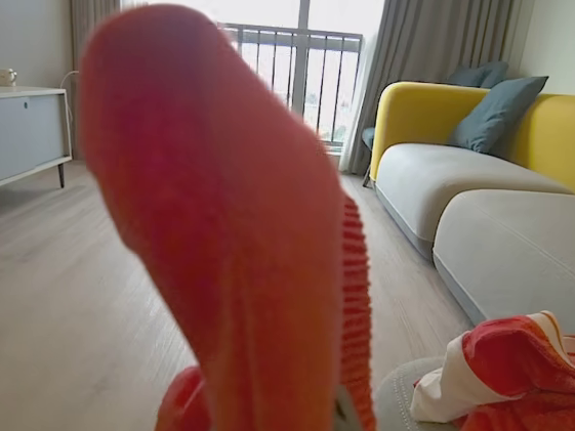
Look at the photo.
Tell me how much more distant pixel <37, 239> is than pixel <68, 304>.
Answer:
50cm.
Tell me how much more distant pixel <399, 75> is than pixel <542, 262>.
Answer:
262cm.
Tell me how much more distant pixel <543, 182> is than pixel <570, 296>.
Answer:
90cm.
what depth is pixel <27, 147> at
Answer:
226cm.
Pixel <570, 296> is how far from pixel <68, 304>?
Answer:
126cm.
How far from pixel <399, 75> is pixel <27, 147>?
Answer:
252cm.
Pixel <543, 182> to pixel <37, 239>, how far?
Answer:
190cm.
